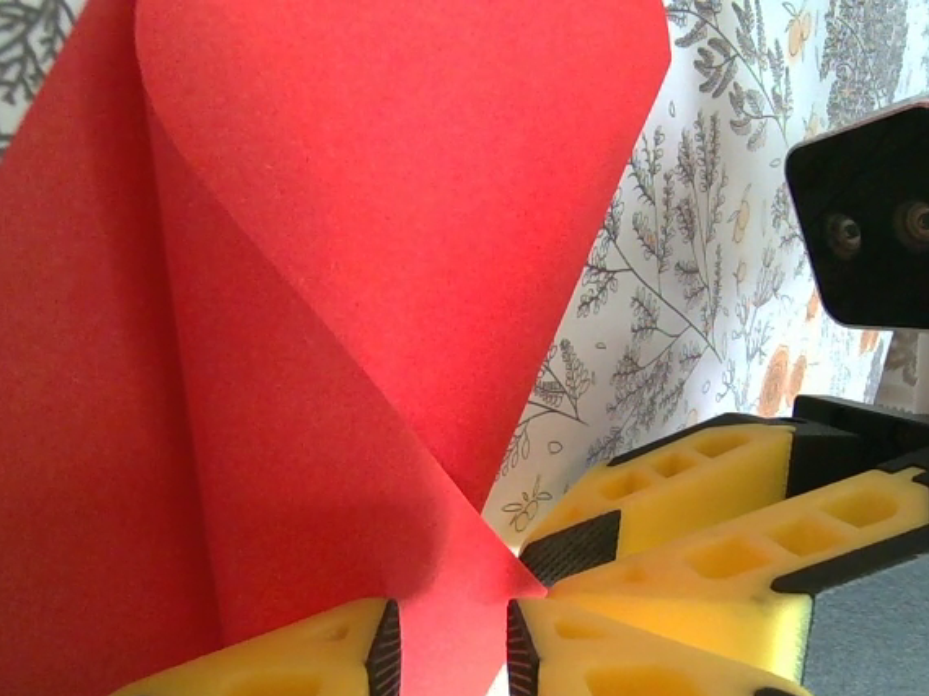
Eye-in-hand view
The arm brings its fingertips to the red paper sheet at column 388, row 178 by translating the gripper 0.4 in left, 2.3 in up and 1.1 in forward.
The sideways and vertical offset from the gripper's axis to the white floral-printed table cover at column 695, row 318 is 3.0 in right and 0.3 in up.
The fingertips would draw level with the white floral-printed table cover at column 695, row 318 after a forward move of 4.6 in.
